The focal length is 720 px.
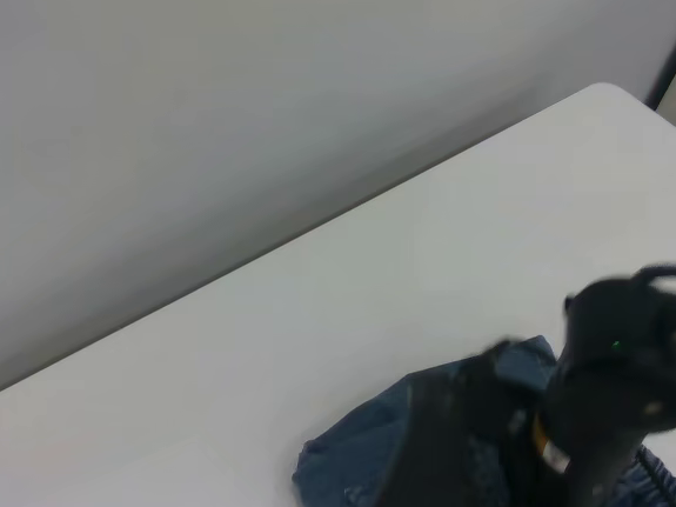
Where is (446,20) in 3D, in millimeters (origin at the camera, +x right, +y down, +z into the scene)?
(111, -239, 746)

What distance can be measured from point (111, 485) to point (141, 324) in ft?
0.50

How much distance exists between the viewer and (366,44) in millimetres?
695

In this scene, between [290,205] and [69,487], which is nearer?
[69,487]

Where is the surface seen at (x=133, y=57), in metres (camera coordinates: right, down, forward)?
(-0.150, -0.145, 0.542)

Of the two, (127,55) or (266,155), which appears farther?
(266,155)

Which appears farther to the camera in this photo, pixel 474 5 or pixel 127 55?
pixel 474 5

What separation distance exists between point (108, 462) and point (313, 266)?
26.2 cm

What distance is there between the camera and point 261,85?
0.65m

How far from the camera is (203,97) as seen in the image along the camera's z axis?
0.61 m

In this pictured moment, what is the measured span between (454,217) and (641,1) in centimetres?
47.2

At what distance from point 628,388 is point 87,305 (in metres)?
0.52

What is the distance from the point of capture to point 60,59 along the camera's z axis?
19.95 inches

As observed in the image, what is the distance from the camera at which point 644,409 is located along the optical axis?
362 mm

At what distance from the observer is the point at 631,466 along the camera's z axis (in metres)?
0.57

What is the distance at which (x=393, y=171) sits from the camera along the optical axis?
0.89 metres

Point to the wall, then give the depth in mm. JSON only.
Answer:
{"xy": [208, 152], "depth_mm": 666}

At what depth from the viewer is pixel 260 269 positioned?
721 mm
